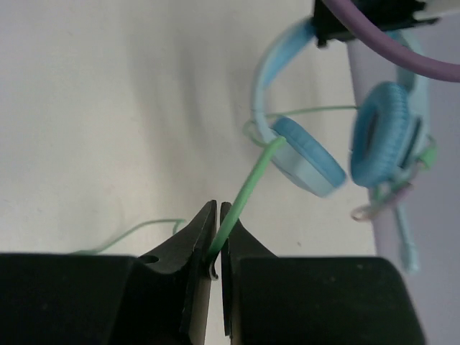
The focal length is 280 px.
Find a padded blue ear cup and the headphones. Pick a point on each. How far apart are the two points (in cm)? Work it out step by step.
Padded blue ear cup: at (374, 163), depth: about 28.9 cm
Headphones: at (392, 139), depth: about 27.9 cm
Difference across the image: about 2.6 cm
Depth difference = 28.9 - 27.9 = 1.0 cm
Straight-line distance = sqrt(difference across the image^2 + depth difference^2) = sqrt(2.6^2 + 1.0^2) = 2.8 cm
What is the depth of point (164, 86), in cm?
44.7
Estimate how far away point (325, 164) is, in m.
0.299
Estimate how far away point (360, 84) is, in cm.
63.8
